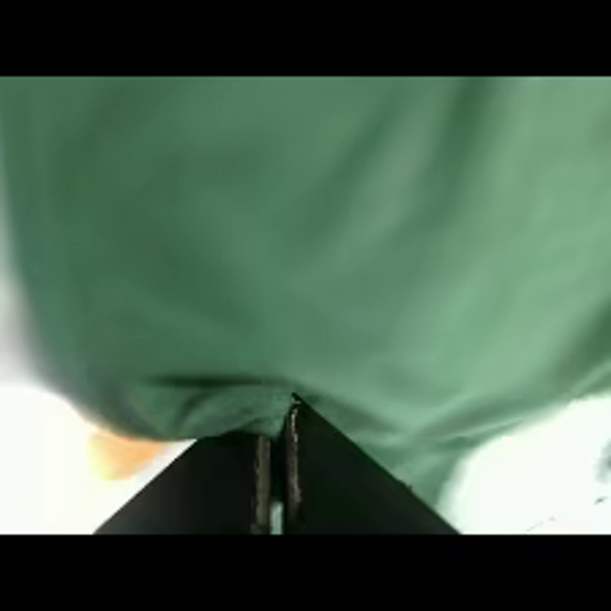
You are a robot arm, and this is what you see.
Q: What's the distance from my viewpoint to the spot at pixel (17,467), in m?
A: 0.154 meters.
